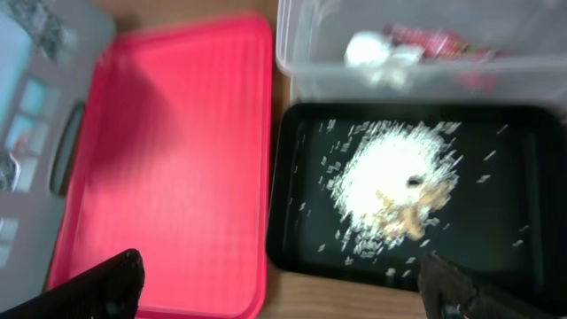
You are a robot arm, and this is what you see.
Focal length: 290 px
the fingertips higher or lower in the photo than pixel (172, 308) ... higher
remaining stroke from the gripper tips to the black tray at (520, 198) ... 16.9 cm
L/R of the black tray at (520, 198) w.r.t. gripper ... right
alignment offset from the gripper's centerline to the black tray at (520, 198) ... right 23.6 cm, down 8.2 cm
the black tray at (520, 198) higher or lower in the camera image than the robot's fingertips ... higher
